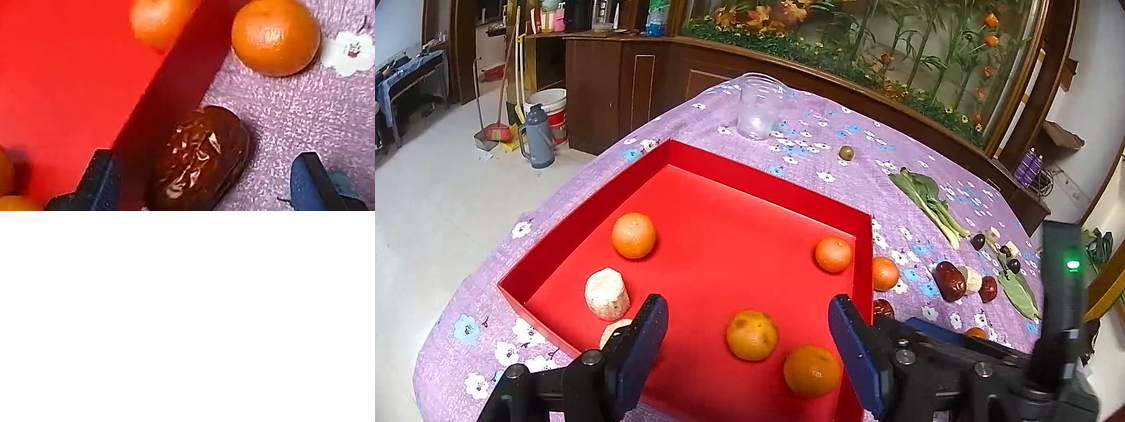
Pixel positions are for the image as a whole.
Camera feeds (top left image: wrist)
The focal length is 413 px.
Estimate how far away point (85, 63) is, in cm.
20.6
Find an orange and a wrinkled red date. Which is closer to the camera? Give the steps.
Orange: at (275, 34), depth ≈ 14.8 cm
Wrinkled red date: at (200, 165), depth ≈ 12.8 cm
Comparison: 12.8 < 14.8
Closer to the camera: wrinkled red date
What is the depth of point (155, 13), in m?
0.176
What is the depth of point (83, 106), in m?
0.189
